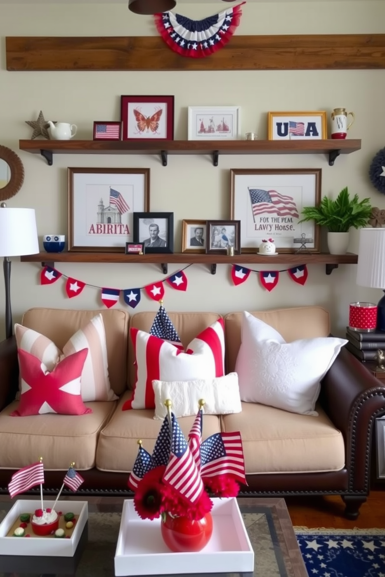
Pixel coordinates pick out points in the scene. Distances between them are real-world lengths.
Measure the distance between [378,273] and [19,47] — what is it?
233 cm

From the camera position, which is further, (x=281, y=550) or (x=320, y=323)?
(x=320, y=323)

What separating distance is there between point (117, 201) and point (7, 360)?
1.07 m

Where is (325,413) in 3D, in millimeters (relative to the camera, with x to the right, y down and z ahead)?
(652, 614, 2553)

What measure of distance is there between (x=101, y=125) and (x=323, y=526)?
2306mm

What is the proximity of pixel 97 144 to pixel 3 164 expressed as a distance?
2.05 feet

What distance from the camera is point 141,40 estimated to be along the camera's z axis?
2918mm

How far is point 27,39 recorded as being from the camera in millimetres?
2936

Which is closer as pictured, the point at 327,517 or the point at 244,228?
the point at 327,517

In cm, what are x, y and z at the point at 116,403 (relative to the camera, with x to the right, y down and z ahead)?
(-40, 60, 274)

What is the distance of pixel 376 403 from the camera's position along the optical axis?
221cm

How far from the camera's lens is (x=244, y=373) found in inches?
104

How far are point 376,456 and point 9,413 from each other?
1.73 meters

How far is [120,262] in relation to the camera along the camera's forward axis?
9.67 ft

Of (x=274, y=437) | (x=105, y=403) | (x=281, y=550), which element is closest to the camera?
(x=281, y=550)

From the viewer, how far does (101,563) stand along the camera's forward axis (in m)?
1.55

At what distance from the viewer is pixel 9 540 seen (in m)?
1.55

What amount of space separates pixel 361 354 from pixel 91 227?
1654mm

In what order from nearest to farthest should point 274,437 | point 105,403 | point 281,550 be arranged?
point 281,550 → point 274,437 → point 105,403

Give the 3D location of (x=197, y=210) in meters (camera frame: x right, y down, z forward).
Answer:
(0.03, -0.45, 3.04)

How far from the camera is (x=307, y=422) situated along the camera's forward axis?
238cm

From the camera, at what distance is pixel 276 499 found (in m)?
1.86
